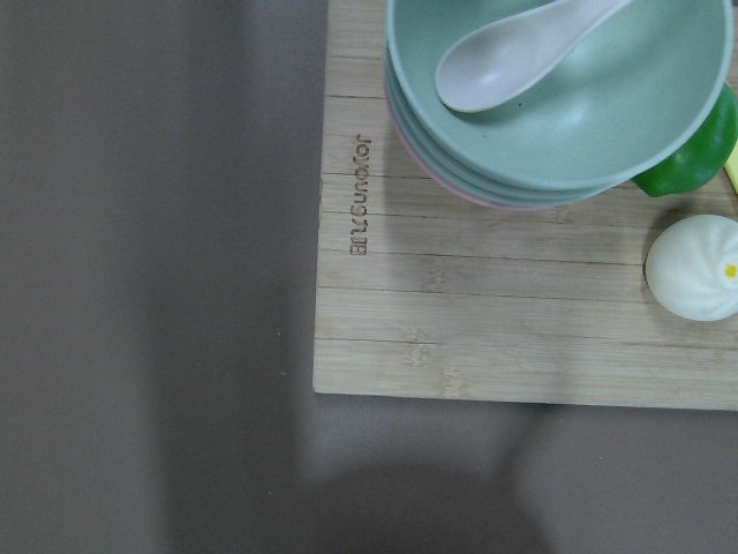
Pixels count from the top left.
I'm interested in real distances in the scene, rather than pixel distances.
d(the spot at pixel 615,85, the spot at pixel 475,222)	10.3 centimeters
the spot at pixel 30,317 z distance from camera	33.4 centimeters
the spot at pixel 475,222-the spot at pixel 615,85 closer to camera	the spot at pixel 615,85
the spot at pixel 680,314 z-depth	30.2 centimeters
